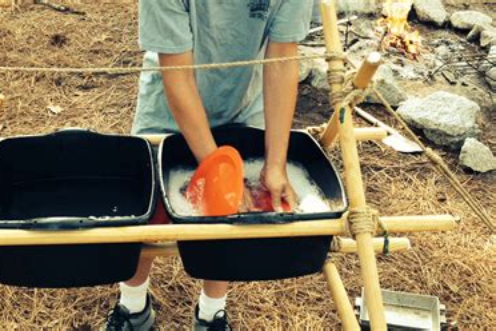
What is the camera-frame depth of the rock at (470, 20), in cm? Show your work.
Edge pixels: (449, 20), (492, 18)
True span across the view: about 32.7 cm
Apparent span = sqrt((492 - 449)^2 + (20 - 18)^2) = 43 px
Focal length: about 590 px
Distance from the camera = focal length * true span / apparent span = 590 * 32.7 / 43 = 448.7 cm
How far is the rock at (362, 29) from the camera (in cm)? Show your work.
Edge pixels: (351, 30), (377, 33)
True span across the view: about 19.5 cm
Apparent span = sqrt((377 - 351)^2 + (33 - 30)^2) = 26 px
Distance from the camera = focal length * true span / apparent span = 590 * 19.5 / 26 = 442.5 cm
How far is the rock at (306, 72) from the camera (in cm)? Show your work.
Edge pixels: (304, 60), (302, 81)
True span across the view: about 13.2 cm
Apparent span = sqrt((304 - 302)^2 + (81 - 60)^2) = 21 px
Distance from the camera = focal length * true span / apparent span = 590 * 13.2 / 21 = 370.9 cm
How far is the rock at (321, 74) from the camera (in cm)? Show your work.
Edge pixels: (321, 59), (319, 89)
True span across the view: about 18.3 cm
Apparent span = sqrt((321 - 319)^2 + (89 - 59)^2) = 30 px
Distance from the camera = focal length * true span / apparent span = 590 * 18.3 / 30 = 359.9 cm
